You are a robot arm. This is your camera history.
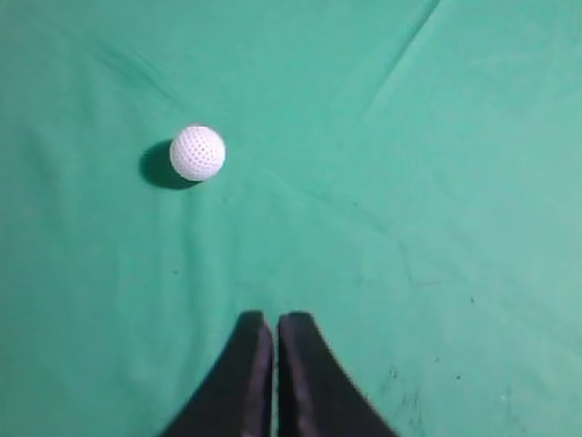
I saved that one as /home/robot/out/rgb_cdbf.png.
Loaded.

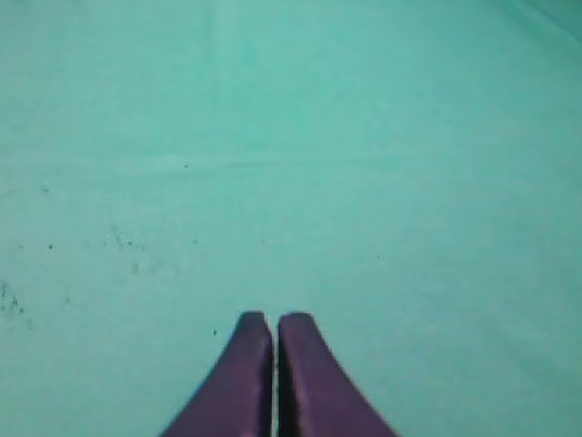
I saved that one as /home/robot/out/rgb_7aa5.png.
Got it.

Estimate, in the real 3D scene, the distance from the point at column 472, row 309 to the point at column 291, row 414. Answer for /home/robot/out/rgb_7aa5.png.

Estimated: 22.7 cm.

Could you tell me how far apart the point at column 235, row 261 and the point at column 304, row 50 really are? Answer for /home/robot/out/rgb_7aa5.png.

23.0 cm

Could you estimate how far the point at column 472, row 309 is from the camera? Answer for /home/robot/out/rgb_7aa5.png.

30.2 cm from the camera.

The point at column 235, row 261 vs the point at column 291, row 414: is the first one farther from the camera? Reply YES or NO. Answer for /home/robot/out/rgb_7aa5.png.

YES

